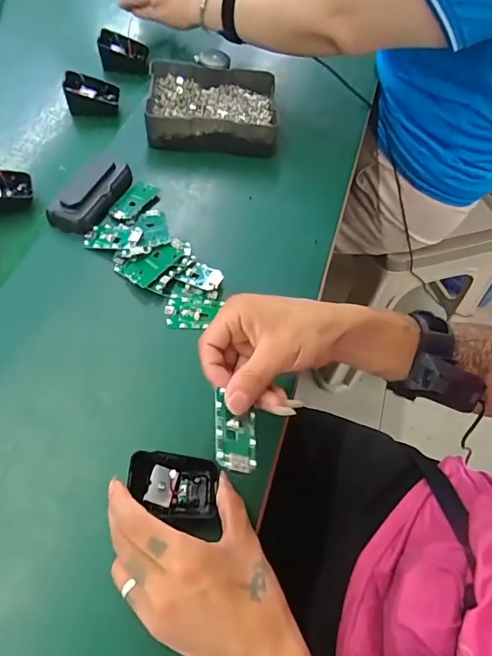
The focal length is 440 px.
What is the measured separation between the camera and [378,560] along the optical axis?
447 millimetres

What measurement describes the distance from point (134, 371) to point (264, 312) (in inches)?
5.45

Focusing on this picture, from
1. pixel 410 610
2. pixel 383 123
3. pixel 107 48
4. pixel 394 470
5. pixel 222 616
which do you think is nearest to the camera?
pixel 222 616

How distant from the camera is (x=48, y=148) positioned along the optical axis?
0.539m

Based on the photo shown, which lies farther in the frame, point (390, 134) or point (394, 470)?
point (390, 134)

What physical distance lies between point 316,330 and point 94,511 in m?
0.225

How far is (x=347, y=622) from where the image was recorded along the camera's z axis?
430 millimetres

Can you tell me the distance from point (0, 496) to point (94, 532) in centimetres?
7.5

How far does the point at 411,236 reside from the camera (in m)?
0.786

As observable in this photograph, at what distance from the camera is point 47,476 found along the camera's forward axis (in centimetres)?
34.5

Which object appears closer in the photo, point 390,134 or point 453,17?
point 453,17

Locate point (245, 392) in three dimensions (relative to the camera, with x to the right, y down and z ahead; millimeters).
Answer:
(0, 46, 312)

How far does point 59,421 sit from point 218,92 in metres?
0.463

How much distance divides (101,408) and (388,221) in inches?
23.62

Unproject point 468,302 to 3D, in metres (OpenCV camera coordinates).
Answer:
(0.516, -0.059, 1.018)

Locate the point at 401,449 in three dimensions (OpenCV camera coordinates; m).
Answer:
(0.208, 0.162, 0.588)

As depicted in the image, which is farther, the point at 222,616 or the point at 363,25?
the point at 363,25

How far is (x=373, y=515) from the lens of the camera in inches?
20.13

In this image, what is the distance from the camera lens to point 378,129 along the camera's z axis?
714 millimetres

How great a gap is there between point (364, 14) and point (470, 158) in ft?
0.884

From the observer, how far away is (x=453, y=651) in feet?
1.195

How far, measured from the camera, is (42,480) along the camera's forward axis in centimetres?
34.3

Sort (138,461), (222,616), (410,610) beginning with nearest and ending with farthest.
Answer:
(222,616) → (138,461) → (410,610)
